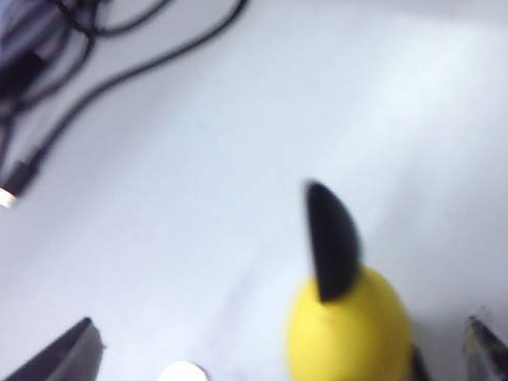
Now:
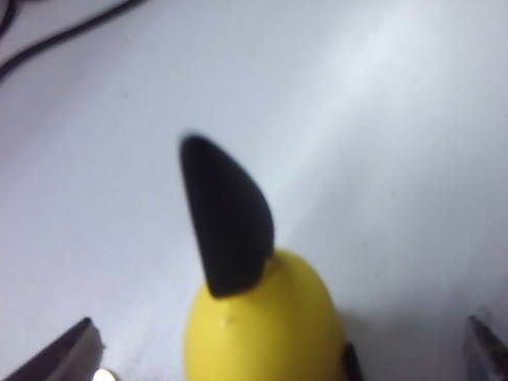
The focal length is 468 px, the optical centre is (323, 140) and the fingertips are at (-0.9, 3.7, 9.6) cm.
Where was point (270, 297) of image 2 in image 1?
[358, 304]
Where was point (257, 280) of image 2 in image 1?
[350, 290]
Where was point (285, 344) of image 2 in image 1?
[372, 342]
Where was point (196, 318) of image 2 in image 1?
[296, 320]
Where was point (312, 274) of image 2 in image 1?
[388, 286]
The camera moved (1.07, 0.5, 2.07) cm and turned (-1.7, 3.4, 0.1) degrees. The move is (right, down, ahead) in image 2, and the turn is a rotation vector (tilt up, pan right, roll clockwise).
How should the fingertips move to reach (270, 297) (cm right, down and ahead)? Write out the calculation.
In image 1: (358, 304)
Lens distortion: small
Corrected for the turn = (358, 304) rotated by (1.7, -3.4, -0.1) degrees = (330, 288)
Disparity in x = 330 - 270 = 60 px
Pixels from centre = 330 - 323 = 7 px
Depth = (focal length * move right - pixels from centre * move ahead) / disparity = (468 * 1.07 - 7 * 2.07) / 60 = (500.76 - 14.49) / 60 = 486.27 / 60 = 8.1 cm
Right of the camera = (x - centre x) * depth / focal length = (270 - 323) * 8.1 / 468 = -0.9 cm
Down from the camera = (y - centre y) * depth / focal length = (297 - 140) * 8.1 / 468 = 2.7 cm
Offset = (right, down, depth) - fingertips = (-0.9, 2.7, 8.1) - (-0.9, 3.7, 9.6) = (0.0, -1.0, -1.5) cm
Is that point where the fingertips would close? maybe
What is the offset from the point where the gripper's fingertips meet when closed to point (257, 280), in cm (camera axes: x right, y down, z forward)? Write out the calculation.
In image 1: (350, 290)
Lens distortion: small
Corrected for the turn = (350, 290) rotated by (1.7, -3.4, -0.1) degrees = (322, 275)
Disparity in x = 322 - 257 = 65 px
Pixels from centre = 322 - 323 = -1 px
Depth = (focal length * move right - pixels from centre * move ahead) / disparity = (468 * 1.07 - (-1) * 2.07) / 65 = (500.76 - (-2.07)) / 65 = 502.83 / 65 = 7.7 cm
Right of the camera = (x - centre x) * depth / focal length = (257 - 323) * 7.7 / 468 = -1.1 cm
Down from the camera = (y - centre y) * depth / focal length = (280 - 140) * 7.7 / 468 = 2.3 cm
Offset = (right, down, depth) - fingertips = (-1.1, 2.3, 7.7) - (-0.9, 3.7, 9.6) = (-0.2, -1.4, -1.9) cm
Is that point where the fingertips would close? no
